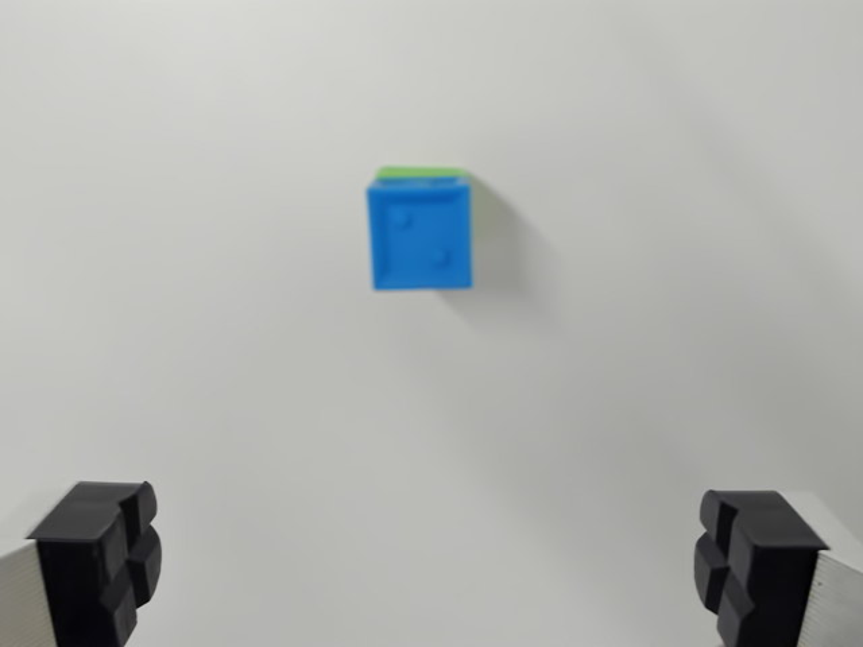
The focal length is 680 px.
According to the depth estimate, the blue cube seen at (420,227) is 35.2 cm from the camera.
